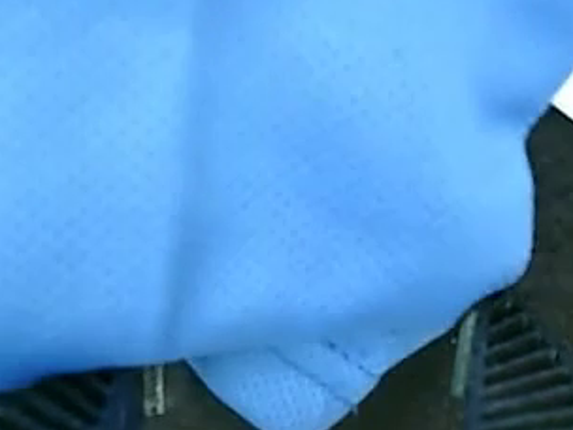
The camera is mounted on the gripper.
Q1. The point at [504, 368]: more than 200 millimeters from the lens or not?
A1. no

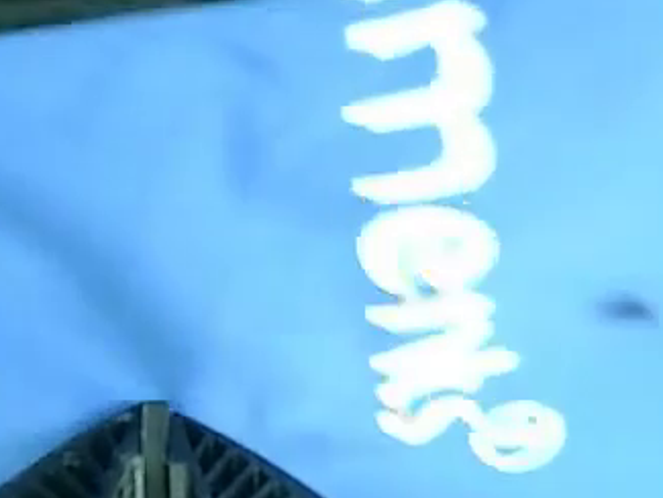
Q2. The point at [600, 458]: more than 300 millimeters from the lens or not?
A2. no

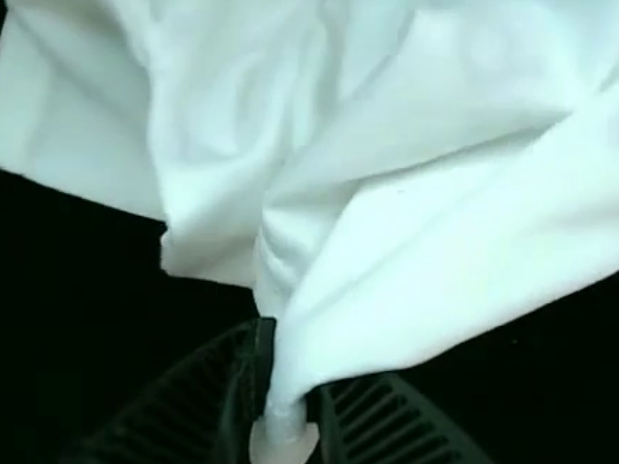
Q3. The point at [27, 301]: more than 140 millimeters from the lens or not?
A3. yes

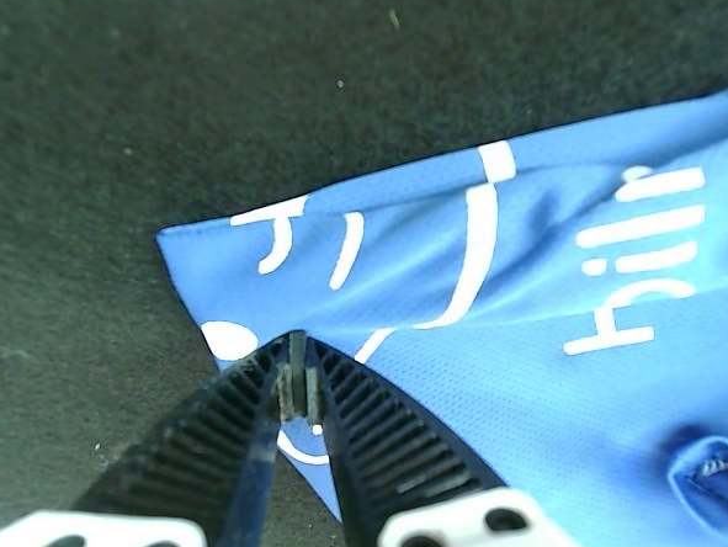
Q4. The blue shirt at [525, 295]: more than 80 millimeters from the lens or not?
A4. yes

